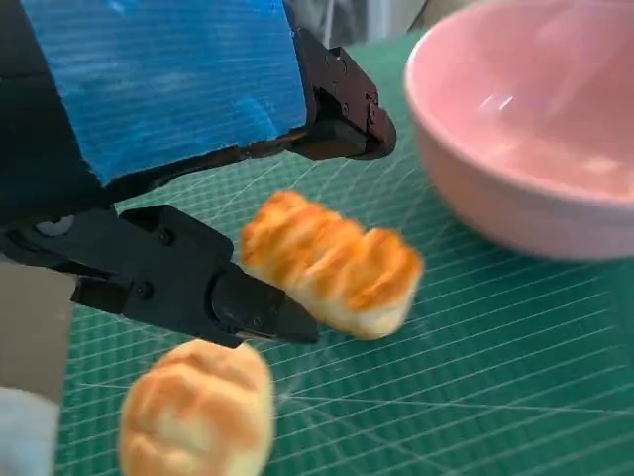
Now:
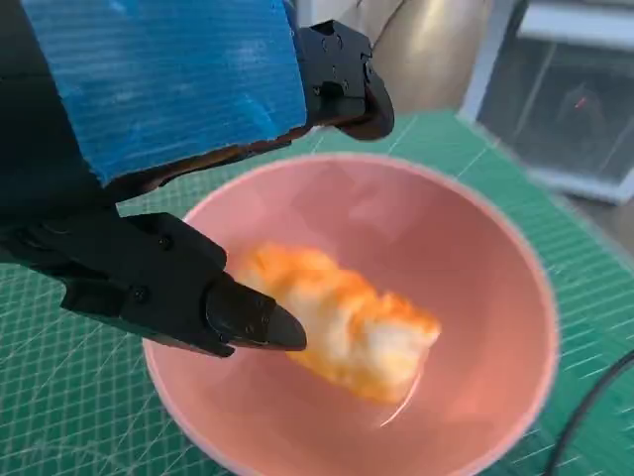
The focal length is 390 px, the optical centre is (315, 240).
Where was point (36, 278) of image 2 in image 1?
hidden
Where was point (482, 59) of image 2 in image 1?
out of view
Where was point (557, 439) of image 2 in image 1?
out of view
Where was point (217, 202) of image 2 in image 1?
[438, 41]
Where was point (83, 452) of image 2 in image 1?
hidden
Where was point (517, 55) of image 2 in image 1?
out of view
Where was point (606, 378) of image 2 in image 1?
out of view
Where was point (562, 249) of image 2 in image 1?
out of view
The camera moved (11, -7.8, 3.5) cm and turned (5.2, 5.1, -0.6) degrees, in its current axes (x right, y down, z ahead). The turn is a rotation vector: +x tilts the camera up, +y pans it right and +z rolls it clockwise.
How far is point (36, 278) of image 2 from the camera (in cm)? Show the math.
Match in image 1: hidden, so can't triangulate
Estimated depth ≈ 30.9 cm
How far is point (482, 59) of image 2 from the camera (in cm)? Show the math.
Match in image 1: out of view, so can't triangulate
Estimated depth ≈ 93.6 cm
